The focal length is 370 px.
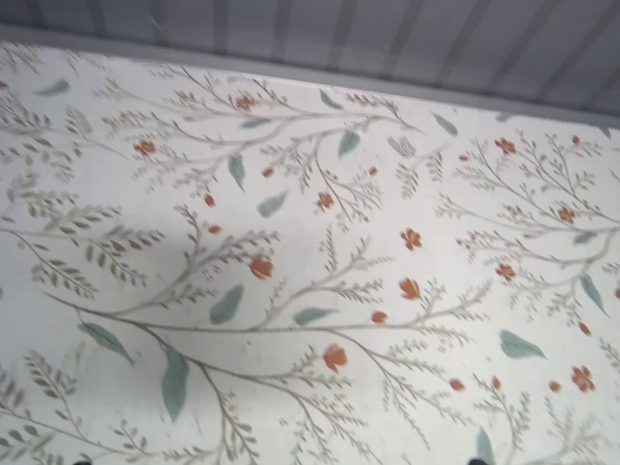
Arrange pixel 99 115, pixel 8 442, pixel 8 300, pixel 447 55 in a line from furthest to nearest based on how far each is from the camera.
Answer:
pixel 447 55
pixel 99 115
pixel 8 300
pixel 8 442

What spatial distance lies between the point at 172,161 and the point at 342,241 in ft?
0.462

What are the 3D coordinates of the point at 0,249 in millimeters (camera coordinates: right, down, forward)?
(-198, 10, 220)

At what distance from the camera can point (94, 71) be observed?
1.018 feet

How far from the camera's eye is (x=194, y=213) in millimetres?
262

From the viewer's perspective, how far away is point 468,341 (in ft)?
0.845

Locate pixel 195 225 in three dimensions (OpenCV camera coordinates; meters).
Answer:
(-0.082, -0.004, 0.258)

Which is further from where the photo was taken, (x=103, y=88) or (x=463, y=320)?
(x=103, y=88)

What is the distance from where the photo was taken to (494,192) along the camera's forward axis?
333mm

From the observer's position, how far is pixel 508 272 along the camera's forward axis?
29.3 cm

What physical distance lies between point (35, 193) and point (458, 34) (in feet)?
1.248

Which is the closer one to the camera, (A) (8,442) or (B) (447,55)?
(A) (8,442)

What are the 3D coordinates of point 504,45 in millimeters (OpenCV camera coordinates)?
(181, -162, 387)

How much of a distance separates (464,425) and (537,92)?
34.9 centimetres

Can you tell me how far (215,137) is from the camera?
11.84 inches

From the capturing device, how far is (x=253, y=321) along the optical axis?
232mm

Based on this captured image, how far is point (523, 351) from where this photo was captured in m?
0.262

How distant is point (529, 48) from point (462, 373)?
306 mm

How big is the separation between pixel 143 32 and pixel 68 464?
344 millimetres

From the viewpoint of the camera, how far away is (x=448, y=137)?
0.355 meters

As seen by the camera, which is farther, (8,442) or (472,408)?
(472,408)

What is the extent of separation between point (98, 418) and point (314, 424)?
121 millimetres

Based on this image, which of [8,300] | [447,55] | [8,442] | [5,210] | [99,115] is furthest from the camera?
[447,55]
